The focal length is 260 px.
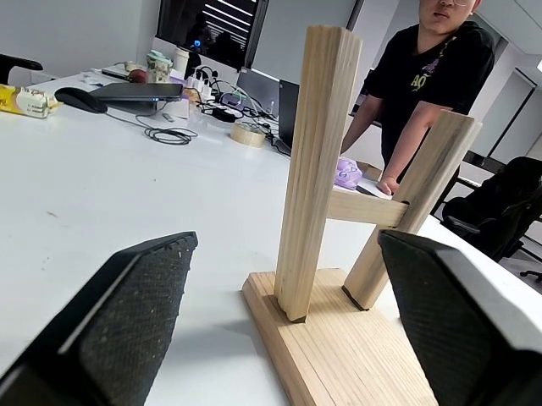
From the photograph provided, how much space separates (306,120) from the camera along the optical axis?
0.540 feet

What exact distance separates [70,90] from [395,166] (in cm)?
96.7

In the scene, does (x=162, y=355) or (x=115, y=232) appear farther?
(x=115, y=232)

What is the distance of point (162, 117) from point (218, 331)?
73.9cm

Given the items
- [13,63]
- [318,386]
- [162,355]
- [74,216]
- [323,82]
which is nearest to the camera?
[162,355]

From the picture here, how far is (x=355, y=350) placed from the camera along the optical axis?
0.223m

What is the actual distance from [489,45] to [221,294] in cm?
107.2

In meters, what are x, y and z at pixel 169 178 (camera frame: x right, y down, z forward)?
(-0.186, -0.070, 0.432)

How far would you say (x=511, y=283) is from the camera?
57.9 centimetres

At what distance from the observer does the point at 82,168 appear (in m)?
0.363

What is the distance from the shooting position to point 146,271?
65mm

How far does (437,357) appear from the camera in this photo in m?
0.063

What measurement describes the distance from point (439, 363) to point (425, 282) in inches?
0.75

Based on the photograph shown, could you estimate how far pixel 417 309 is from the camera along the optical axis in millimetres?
71

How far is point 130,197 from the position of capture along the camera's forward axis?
343 millimetres

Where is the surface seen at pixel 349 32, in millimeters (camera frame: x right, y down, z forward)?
(37, -102, 139)

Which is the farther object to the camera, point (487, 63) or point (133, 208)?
point (487, 63)

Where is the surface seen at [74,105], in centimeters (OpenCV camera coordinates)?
(-45.3, -25.4, 56.7)

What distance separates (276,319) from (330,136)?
0.156 m

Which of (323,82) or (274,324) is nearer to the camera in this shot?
(323,82)

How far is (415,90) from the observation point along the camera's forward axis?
0.923 metres

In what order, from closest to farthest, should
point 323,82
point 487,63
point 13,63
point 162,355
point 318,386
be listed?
1. point 162,355
2. point 323,82
3. point 318,386
4. point 487,63
5. point 13,63

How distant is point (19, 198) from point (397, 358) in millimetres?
410
